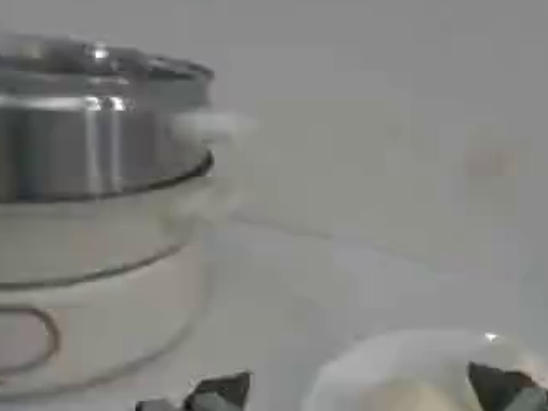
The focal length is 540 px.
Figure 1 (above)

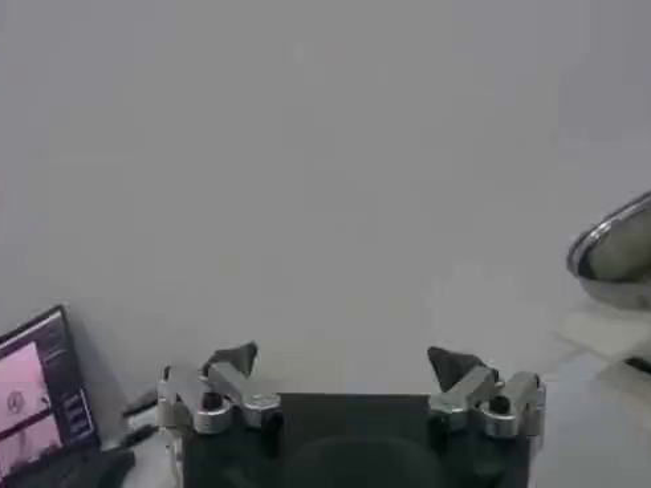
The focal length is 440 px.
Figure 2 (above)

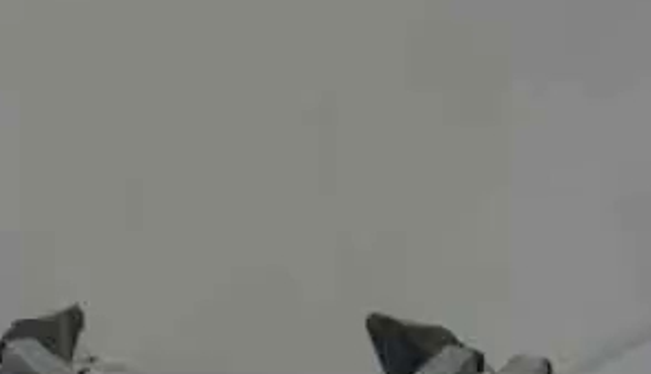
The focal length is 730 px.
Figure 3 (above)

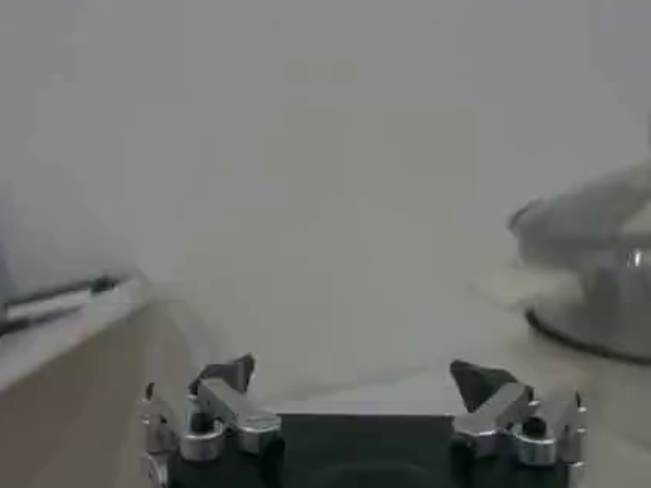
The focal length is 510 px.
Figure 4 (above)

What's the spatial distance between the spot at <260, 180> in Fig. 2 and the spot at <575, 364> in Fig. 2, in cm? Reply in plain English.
From the spot at <260, 180> in Fig. 2 to the spot at <575, 364> in Fig. 2 it is 54.5 cm.
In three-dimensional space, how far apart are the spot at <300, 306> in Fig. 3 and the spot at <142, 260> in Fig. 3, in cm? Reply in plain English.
The distance of the spot at <300, 306> in Fig. 3 from the spot at <142, 260> in Fig. 3 is about 15.9 cm.
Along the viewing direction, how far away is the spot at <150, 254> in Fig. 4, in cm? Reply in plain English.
The spot at <150, 254> in Fig. 4 lies at roughly 74.1 cm from the camera.
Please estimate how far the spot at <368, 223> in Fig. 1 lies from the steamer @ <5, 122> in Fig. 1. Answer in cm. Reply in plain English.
The Euclidean distance from the spot at <368, 223> in Fig. 1 to the steamer @ <5, 122> in Fig. 1 measures 47.8 cm.
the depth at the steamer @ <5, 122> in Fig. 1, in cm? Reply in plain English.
The photo places the steamer @ <5, 122> in Fig. 1 at a depth of 32.7 cm.
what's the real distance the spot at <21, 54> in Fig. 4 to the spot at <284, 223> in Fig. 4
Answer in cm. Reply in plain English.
The 3D distance between the spot at <21, 54> in Fig. 4 and the spot at <284, 223> in Fig. 4 comes to 43.8 cm.
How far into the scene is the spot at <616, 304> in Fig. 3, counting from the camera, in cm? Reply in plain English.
The photo places the spot at <616, 304> in Fig. 3 at a depth of 70.5 cm.
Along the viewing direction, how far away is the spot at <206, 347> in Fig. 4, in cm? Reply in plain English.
The distance between the lens and the spot at <206, 347> in Fig. 4 is 75.6 cm.
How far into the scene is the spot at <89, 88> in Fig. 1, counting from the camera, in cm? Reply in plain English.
The spot at <89, 88> in Fig. 1 has a depth from the camera of 35.2 cm.
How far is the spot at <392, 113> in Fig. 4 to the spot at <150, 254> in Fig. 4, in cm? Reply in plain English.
The distance from the spot at <392, 113> in Fig. 4 to the spot at <150, 254> in Fig. 4 is 39.9 cm.
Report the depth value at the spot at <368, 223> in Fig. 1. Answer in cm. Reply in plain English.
The depth of the spot at <368, 223> in Fig. 1 is 70.9 cm.
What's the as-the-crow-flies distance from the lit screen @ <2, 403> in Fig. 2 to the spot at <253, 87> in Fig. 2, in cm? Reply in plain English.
The actual distance between the lit screen @ <2, 403> in Fig. 2 and the spot at <253, 87> in Fig. 2 is close to 68.8 cm.
